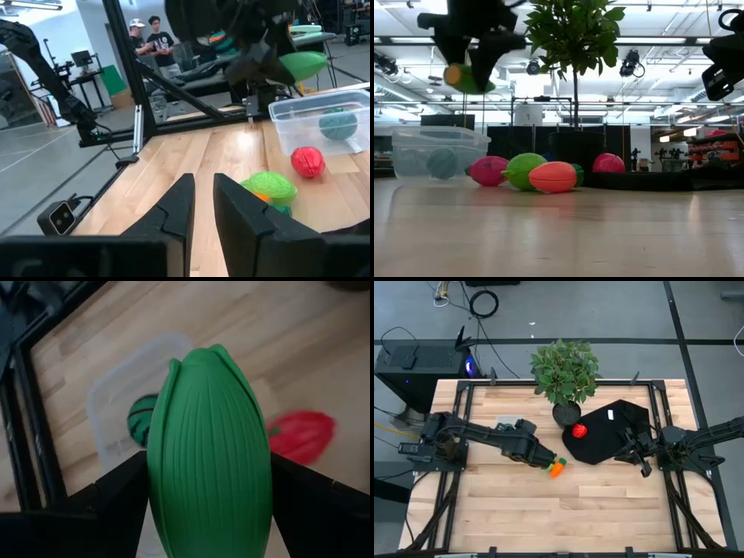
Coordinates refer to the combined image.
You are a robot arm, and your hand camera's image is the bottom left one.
From the lens, the dark green striped ball at 140,420 is about 0.28 m away.
Relative to the camera, the point at 83,393 sits at a depth of 0.37 m.
The point at 248,320 sits 0.28 m from the camera.
